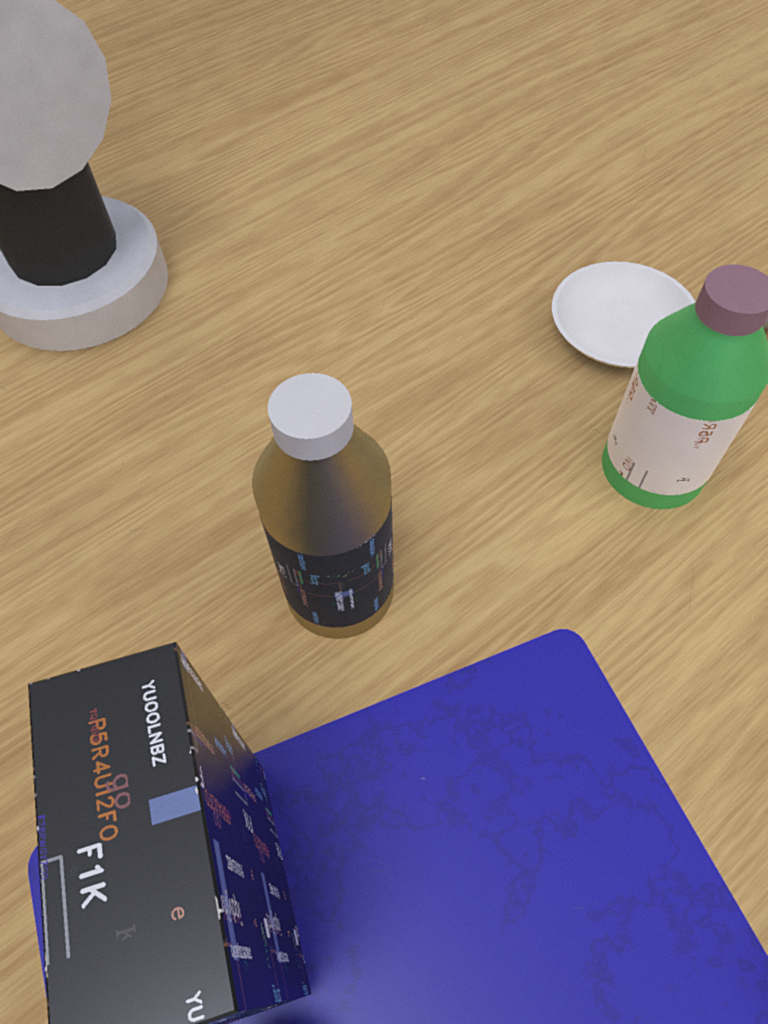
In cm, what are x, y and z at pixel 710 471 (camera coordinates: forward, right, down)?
(40.0, 17.2, -2.1)

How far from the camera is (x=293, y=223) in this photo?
554 millimetres

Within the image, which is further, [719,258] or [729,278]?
[719,258]

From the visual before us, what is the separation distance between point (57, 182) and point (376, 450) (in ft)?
0.833

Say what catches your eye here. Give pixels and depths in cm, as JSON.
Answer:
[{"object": "bowl", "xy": [615, 309], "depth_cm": 49.7}, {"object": "bottle", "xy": [326, 509], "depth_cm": 29.0}]

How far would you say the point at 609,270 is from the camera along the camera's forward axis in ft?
1.641

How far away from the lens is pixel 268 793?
1.136ft

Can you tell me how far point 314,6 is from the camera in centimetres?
71.5

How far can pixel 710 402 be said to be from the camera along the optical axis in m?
0.343

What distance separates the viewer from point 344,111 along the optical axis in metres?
0.626

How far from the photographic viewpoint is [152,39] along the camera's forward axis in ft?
2.266

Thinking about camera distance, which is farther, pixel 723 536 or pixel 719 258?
pixel 719 258

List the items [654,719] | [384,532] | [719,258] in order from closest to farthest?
1. [384,532]
2. [654,719]
3. [719,258]

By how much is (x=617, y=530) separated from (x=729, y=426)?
0.083 metres

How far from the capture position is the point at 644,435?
382mm

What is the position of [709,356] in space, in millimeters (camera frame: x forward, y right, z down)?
(335, 144, -69)

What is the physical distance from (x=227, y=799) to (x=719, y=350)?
0.271 m

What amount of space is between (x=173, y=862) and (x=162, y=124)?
608 mm
